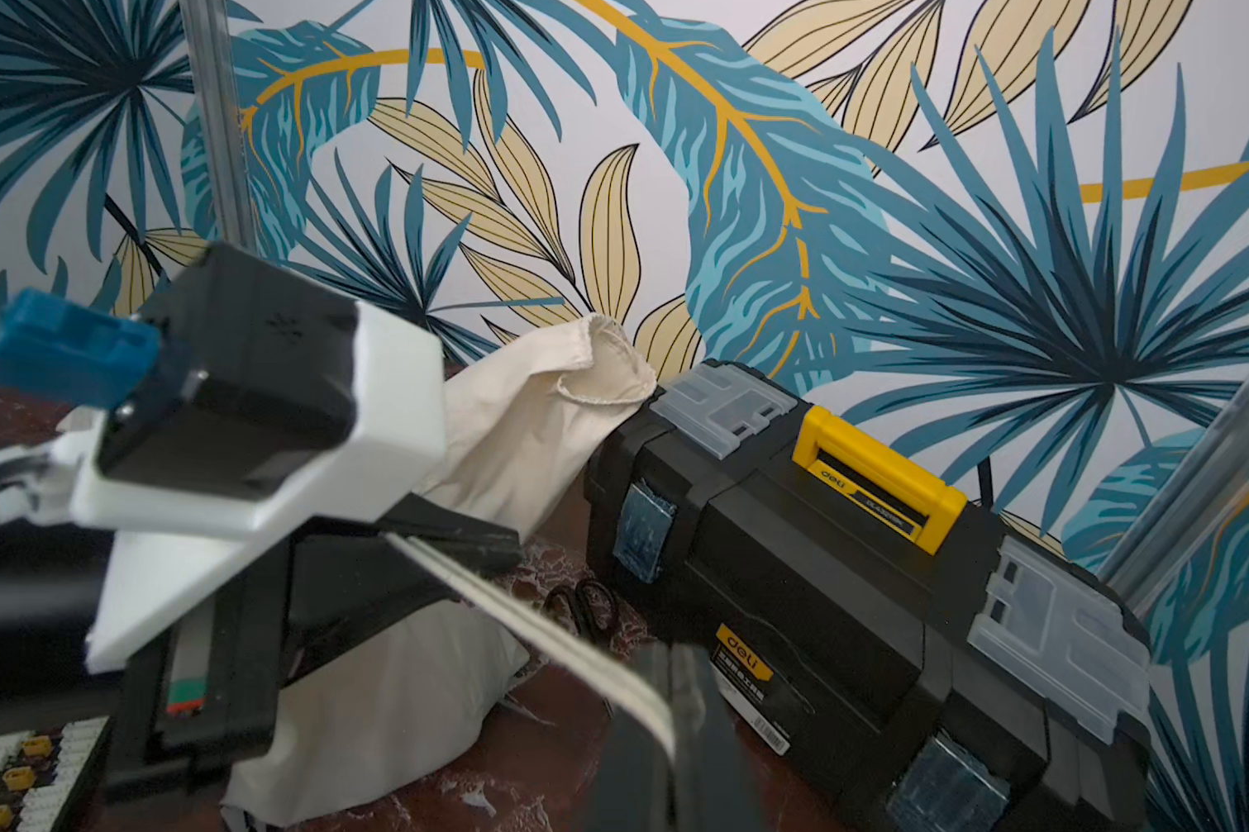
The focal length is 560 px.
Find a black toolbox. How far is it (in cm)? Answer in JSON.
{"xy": [941, 681], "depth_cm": 33.7}
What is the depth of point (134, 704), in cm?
11.6
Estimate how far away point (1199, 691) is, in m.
0.486
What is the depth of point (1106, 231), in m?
0.505
